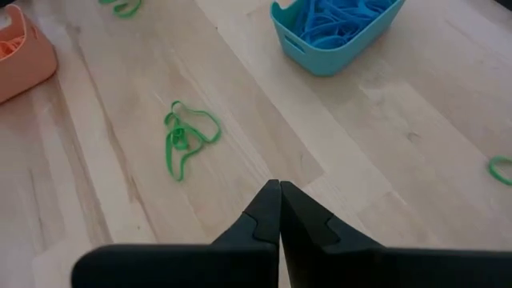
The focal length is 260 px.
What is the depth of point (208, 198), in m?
0.28
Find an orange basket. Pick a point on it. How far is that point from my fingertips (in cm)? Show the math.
Where the fingertips would meet: at (281, 189), depth ≈ 10.9 cm
Orange basket: at (29, 64), depth ≈ 34.6 cm
Forward = object depth - fingertip depth = 34.6 - 10.9 = 23.7 cm
Right of the fingertips ≈ -31.8 cm
Down from the fingertips ≈ -12.8 cm
Distance = sqrt(forward^2 + right^2 + down^2) = sqrt(23.7^2 + (-31.8)^2 + (-12.8)^2) = 41.7 cm
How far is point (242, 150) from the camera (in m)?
0.30
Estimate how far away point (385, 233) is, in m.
0.24
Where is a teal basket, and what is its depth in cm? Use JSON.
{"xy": [322, 61], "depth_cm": 27.8}
